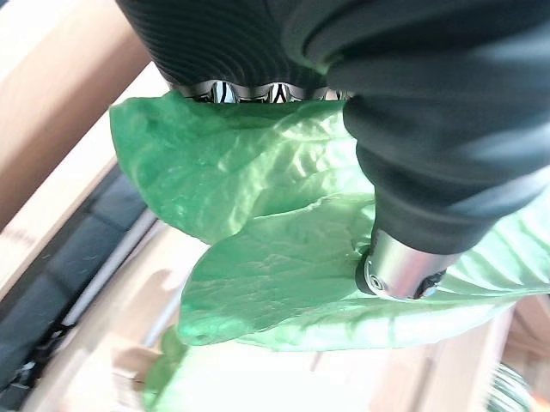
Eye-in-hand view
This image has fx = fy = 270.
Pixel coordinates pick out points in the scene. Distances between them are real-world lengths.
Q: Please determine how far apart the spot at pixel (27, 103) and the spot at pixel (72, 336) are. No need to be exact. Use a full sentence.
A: Measured point to point, the spot at pixel (27, 103) and the spot at pixel (72, 336) are 12 cm apart.
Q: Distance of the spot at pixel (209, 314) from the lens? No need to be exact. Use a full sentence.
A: The estimated depth of the spot at pixel (209, 314) from the camera is 10 cm.
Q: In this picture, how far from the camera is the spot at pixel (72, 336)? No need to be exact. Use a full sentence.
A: Relative to the camera, the spot at pixel (72, 336) sits at a depth of 15 cm.
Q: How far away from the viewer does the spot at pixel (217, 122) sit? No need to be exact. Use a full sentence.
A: The range from the camera to the spot at pixel (217, 122) is 10 cm.
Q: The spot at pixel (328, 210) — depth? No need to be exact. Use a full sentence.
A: The spot at pixel (328, 210) sits 10 cm from the camera.
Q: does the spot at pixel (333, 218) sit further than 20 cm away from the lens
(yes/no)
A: no
